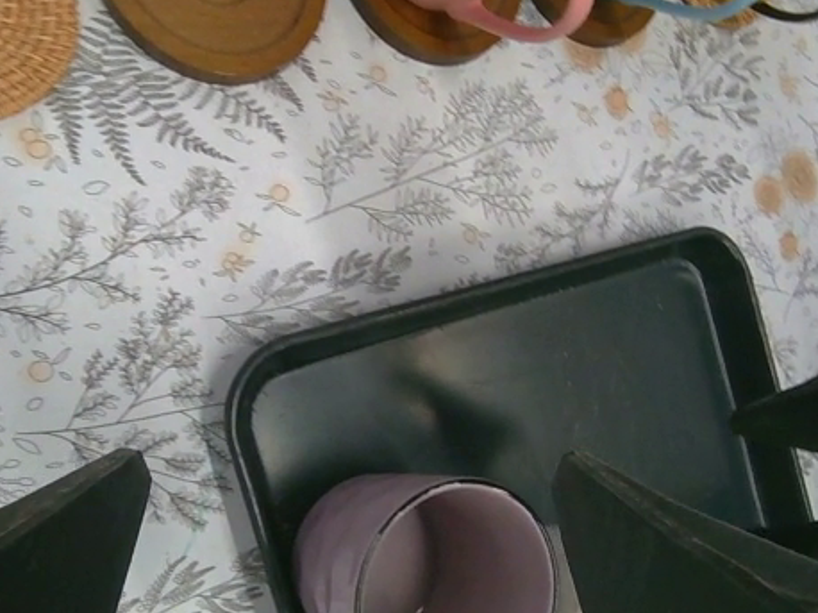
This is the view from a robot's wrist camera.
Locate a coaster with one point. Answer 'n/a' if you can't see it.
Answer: (390, 16)
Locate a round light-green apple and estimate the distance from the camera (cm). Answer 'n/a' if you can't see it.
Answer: n/a
